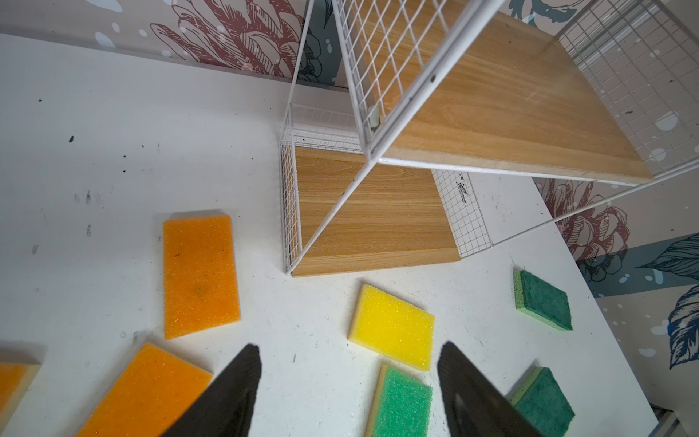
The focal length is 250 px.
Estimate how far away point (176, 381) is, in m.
0.230
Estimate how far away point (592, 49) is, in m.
0.575
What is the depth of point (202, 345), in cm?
26.0
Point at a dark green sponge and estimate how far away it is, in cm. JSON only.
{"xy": [540, 401], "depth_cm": 36.9}
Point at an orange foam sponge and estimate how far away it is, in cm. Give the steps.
Position in the image: (200, 283)
Edge pixels: (193, 218), (202, 329)
Size in pixels = √((202 - 193)² + (329 - 218)²) = 111 px
Actual size ≈ 11.3 cm
Distance = focal length · actual size / size in pixels = 250 · 11.3 / 111 = 25.5 cm
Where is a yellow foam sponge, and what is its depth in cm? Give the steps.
Position in the image: (391, 328)
Edge pixels: (355, 311), (432, 344)
Size in pixels = √((432 - 355)² + (344 - 311)²) = 84 px
Actual size ≈ 11.8 cm
Distance = focal length · actual size / size in pixels = 250 · 11.8 / 84 = 35.1 cm
